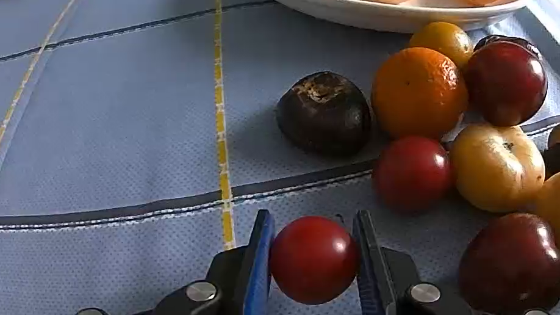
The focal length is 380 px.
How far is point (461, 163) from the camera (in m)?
0.147
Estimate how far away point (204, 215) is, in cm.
15.6
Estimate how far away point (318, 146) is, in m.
0.170
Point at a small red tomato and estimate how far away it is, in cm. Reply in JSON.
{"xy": [313, 260], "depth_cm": 10.2}
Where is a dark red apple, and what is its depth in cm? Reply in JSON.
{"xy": [510, 271], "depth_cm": 10.4}
